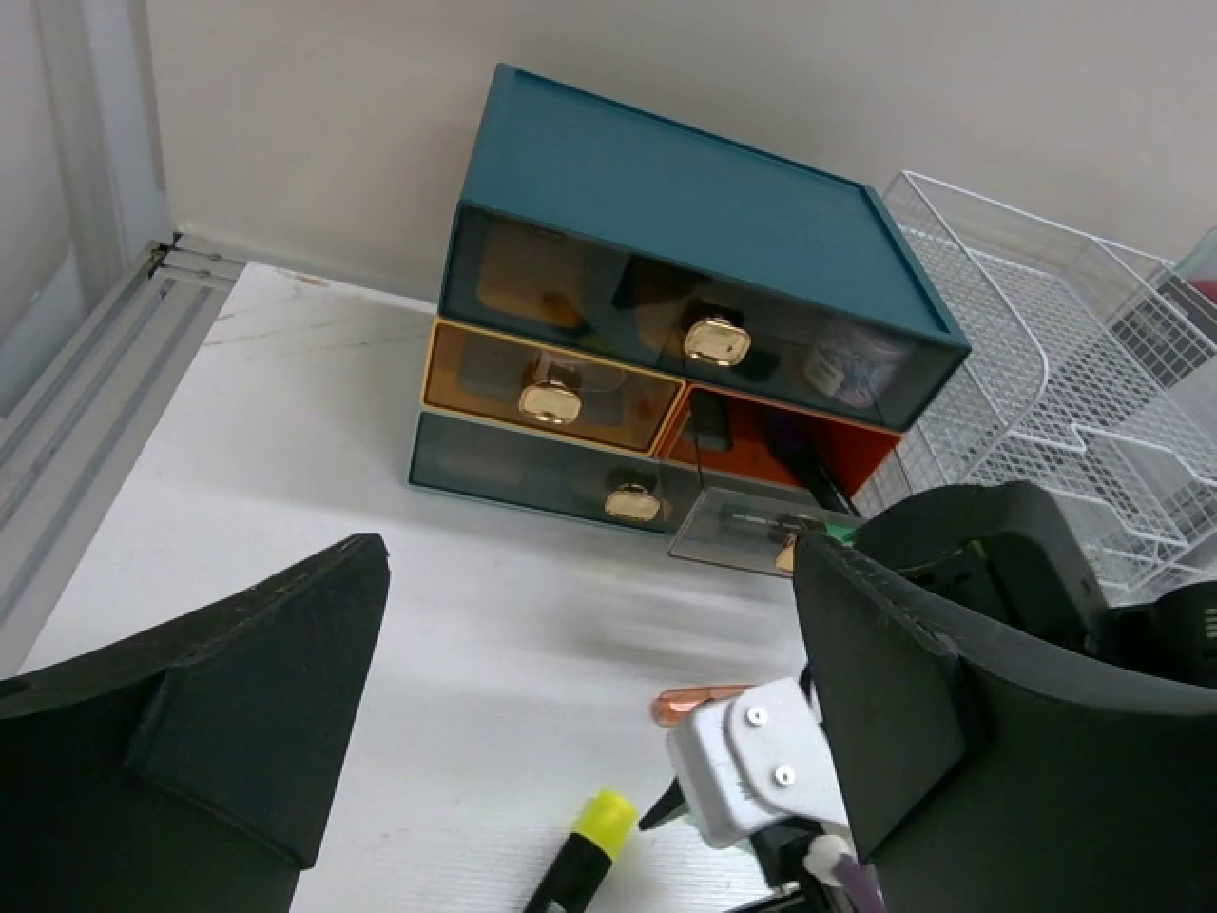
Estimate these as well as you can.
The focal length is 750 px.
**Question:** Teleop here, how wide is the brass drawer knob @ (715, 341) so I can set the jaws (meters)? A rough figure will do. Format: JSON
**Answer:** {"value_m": 0.04}

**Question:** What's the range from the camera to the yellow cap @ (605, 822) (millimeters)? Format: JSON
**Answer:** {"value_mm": 407}

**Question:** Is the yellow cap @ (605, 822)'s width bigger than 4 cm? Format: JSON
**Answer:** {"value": false}

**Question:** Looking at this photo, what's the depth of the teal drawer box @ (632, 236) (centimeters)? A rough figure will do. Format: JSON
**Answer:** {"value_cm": 43}

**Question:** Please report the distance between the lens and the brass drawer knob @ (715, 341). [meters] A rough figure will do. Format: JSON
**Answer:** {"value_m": 0.45}

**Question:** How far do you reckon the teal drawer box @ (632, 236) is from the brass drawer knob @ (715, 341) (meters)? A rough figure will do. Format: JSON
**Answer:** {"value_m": 0.08}

